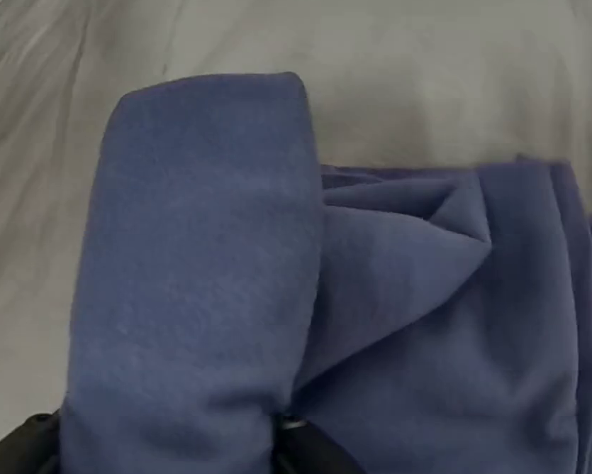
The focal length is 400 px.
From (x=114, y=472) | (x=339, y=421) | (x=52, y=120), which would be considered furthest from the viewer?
(x=52, y=120)

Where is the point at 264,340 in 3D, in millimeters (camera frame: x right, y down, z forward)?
(-6, 22, 84)

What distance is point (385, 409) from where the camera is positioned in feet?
0.445

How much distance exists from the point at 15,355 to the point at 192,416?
111 mm

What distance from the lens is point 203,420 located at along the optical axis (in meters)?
0.074

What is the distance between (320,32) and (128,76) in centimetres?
8.9

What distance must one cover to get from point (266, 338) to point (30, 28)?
21.6cm

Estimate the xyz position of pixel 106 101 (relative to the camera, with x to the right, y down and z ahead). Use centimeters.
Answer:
(-8.1, -6.2, 15.9)

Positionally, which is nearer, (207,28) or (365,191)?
(365,191)

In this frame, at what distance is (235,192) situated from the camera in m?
0.085

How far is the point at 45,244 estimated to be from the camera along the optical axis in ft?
0.473

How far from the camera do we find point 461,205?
0.463ft

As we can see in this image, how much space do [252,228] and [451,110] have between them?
11.8 centimetres

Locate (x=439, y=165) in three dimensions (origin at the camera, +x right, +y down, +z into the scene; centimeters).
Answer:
(5.8, -2.7, 15.5)

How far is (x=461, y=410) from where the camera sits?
5.39 inches

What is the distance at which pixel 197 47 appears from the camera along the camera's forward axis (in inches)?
6.52

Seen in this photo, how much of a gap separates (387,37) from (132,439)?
178 millimetres

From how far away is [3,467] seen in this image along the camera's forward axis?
5.7 centimetres

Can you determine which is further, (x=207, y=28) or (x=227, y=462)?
(x=207, y=28)

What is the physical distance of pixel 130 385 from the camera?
0.238 feet

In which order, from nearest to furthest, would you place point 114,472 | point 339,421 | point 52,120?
1. point 114,472
2. point 339,421
3. point 52,120

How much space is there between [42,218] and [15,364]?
0.065 metres

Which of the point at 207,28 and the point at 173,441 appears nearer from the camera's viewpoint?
the point at 173,441
